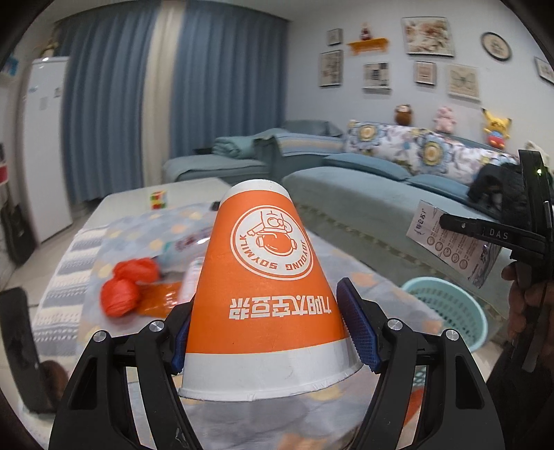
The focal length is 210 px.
Which one's nearer, the spot at pixel (416, 312) or the spot at pixel (215, 298)? -> The spot at pixel (215, 298).
Which one's nearer, the spot at pixel (353, 207) or the spot at pixel (220, 240)? -> The spot at pixel (220, 240).
Which one's nearer, the spot at pixel (419, 336) or the spot at pixel (235, 98)? -> The spot at pixel (419, 336).
In the actual world, the spot at pixel (416, 312) is how far from the spot at pixel (220, 240) (millimeters)? -> Approximately 364 mm.
Straight-line distance, the spot at pixel (322, 55) to the spot at pixel (353, 207) (millimeters)? -> Approximately 2052 mm.
